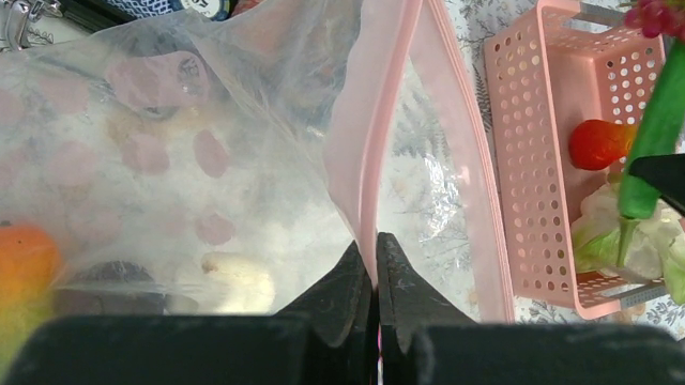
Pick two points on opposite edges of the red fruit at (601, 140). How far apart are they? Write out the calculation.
Real span ≈ 5.5 cm
Opposite edges: (597, 170), (605, 121)
Span in pixels = √((605 − 597)² + (170 − 121)²) = 50 px
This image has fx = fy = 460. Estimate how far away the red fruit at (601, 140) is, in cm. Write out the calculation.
Depth = focal length × real span / span in pixels = 460 × 5.5 / 50 = 50.6 cm
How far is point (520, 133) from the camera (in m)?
0.442
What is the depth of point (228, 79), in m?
0.322
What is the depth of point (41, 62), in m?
0.287
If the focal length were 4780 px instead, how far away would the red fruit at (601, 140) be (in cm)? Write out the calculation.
Depth = focal length × real span / span in pixels = 4780 × 5.5 / 50 = 525.8 cm
